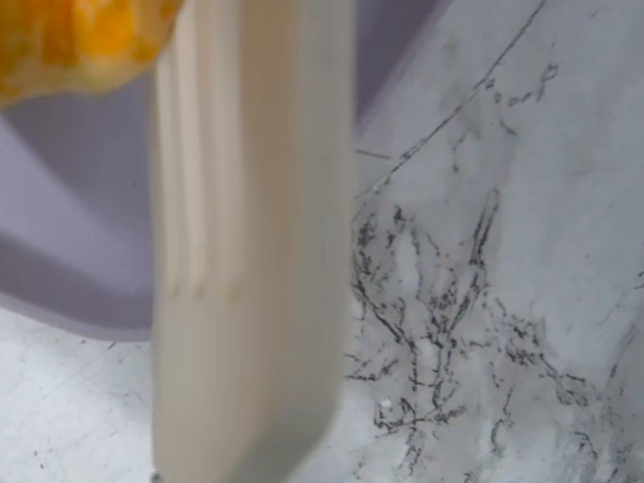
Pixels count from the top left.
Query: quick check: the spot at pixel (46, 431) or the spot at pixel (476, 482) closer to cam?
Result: spot at pixel (46, 431)
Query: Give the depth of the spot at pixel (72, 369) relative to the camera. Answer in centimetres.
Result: 12.3
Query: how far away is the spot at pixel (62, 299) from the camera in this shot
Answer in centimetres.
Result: 10.6
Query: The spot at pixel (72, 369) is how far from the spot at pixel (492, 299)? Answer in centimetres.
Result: 12.9
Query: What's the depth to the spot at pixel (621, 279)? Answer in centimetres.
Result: 23.2
